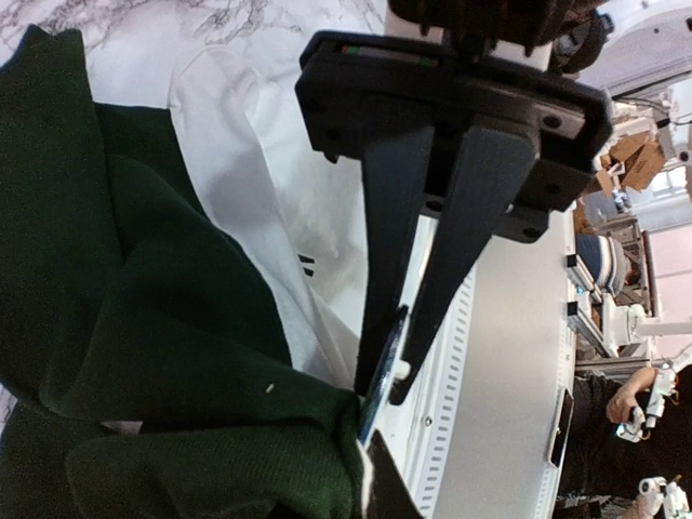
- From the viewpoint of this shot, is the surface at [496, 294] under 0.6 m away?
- Yes.
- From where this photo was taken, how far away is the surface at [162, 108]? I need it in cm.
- 19.6 cm.
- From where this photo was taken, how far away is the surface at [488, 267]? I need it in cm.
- 45.1 cm.
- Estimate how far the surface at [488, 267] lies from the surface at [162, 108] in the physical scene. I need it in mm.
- 406 mm.
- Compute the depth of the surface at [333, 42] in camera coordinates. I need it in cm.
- 10.2 cm.
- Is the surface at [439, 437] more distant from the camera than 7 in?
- Yes.
